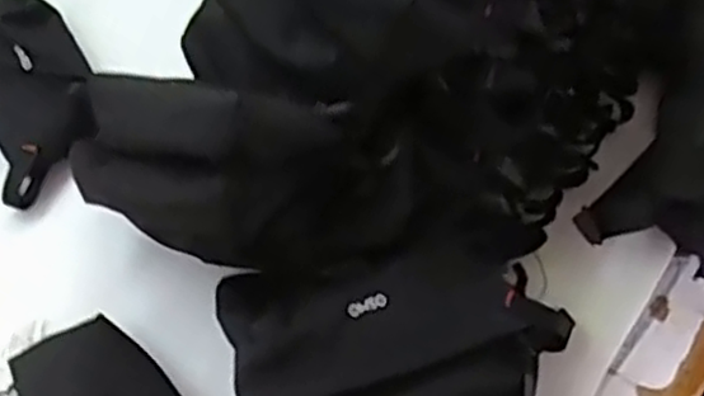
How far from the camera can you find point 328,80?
491 millimetres

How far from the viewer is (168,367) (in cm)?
61.7

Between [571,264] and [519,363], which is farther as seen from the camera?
[571,264]

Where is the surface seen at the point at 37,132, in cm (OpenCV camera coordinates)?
(-24.7, -5.2, 65.7)

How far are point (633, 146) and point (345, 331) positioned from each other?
0.331 metres

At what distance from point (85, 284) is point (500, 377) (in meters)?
0.310

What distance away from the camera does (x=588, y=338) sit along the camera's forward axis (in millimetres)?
656

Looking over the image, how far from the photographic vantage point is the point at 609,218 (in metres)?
0.653

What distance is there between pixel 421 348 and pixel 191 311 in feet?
0.621

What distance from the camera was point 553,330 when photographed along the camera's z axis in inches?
22.53

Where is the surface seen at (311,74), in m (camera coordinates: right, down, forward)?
(-0.023, -0.070, 0.495)

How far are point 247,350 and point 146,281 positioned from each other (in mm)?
155

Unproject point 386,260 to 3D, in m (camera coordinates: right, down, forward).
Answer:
(0.022, 0.042, 0.570)

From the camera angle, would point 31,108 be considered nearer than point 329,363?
No

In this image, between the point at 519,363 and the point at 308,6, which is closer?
the point at 308,6

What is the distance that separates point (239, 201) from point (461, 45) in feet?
0.498

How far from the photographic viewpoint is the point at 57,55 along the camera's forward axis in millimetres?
686

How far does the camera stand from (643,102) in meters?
0.741

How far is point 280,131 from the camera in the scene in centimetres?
48.5

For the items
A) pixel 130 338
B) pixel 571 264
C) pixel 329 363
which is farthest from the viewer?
pixel 571 264

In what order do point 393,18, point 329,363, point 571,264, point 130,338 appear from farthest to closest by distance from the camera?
point 571,264, point 130,338, point 329,363, point 393,18

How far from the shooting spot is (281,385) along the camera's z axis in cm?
51.7

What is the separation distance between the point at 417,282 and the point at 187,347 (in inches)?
7.22
